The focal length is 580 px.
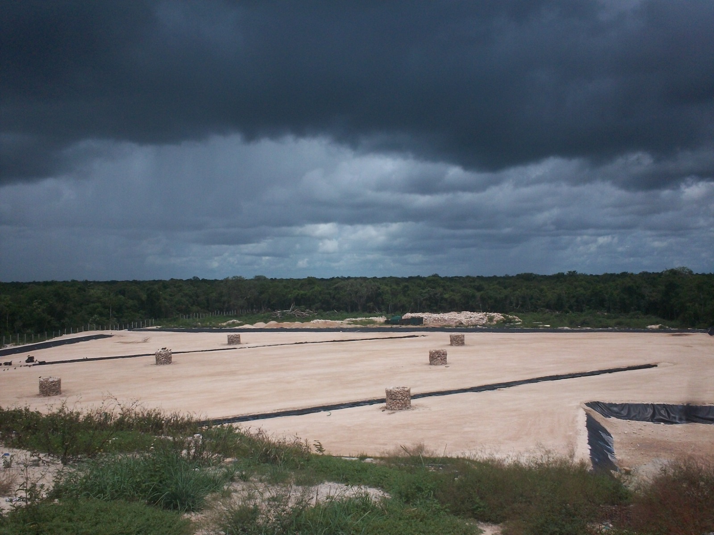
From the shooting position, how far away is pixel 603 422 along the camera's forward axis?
55.4 feet

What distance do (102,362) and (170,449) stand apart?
27.0 m

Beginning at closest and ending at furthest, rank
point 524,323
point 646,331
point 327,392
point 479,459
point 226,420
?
point 479,459 → point 226,420 → point 327,392 → point 646,331 → point 524,323

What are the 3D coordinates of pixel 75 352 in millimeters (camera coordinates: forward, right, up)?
(39344, -19266, -5812)

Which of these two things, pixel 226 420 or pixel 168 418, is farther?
pixel 226 420

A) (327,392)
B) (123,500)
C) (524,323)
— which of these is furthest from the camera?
(524,323)

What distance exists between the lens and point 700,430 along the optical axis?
1659cm

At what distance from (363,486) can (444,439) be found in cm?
607

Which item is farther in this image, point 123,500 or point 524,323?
point 524,323

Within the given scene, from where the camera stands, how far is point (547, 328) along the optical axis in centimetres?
5131

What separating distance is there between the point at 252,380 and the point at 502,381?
1062cm

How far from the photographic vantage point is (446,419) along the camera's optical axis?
16844 millimetres

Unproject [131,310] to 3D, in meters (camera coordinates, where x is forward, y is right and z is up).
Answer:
(76.38, -29.94, -5.66)

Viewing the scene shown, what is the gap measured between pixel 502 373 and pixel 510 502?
18.1 metres

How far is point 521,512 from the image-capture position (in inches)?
301

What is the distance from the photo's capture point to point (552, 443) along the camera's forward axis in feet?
45.4

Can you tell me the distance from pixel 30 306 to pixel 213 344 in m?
28.3

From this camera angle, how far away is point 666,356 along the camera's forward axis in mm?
31000

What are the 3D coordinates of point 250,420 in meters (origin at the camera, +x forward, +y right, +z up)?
(17.25, -3.20, -4.58)

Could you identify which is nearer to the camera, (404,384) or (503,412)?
(503,412)

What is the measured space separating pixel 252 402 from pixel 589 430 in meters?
10.9

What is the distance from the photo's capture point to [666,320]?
188ft

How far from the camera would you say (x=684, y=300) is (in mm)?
58719
